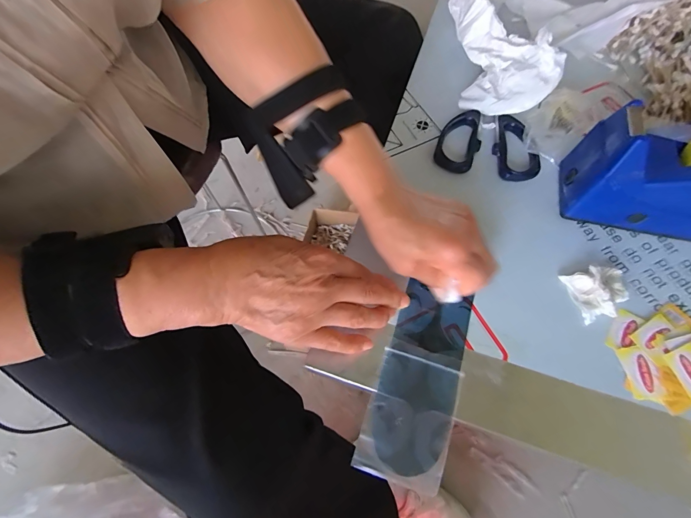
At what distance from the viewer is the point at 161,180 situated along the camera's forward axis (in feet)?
0.964

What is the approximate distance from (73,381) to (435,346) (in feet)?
0.944

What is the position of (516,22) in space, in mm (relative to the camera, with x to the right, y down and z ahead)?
(232, -321, 464)

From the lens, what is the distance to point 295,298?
0.813 ft

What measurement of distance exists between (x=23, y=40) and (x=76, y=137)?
0.106 meters

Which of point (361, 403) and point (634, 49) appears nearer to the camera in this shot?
point (634, 49)

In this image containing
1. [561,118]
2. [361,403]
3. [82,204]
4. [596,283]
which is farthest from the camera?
[361,403]

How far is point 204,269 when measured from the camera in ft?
0.762

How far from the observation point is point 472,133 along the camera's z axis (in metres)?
0.378

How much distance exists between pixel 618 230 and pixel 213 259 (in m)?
0.369

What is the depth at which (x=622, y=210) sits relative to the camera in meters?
0.312

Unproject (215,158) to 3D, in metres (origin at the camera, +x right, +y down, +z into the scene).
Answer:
(-0.169, -0.130, 0.445)

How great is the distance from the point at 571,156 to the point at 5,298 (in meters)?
0.458

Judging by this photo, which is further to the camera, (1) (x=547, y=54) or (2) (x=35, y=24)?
(1) (x=547, y=54)

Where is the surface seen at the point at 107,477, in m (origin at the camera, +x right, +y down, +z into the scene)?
(-0.450, 0.414, 0.647)

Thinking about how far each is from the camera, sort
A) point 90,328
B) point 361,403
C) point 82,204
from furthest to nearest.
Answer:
point 361,403
point 82,204
point 90,328

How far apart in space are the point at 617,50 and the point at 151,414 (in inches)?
25.52

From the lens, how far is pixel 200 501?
0.849ft

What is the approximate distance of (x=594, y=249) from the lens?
1.089ft

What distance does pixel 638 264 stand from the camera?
12.57 inches

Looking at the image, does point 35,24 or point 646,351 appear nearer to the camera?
point 35,24

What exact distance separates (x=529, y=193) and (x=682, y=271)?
148 millimetres

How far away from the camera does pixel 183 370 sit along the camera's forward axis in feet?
0.885
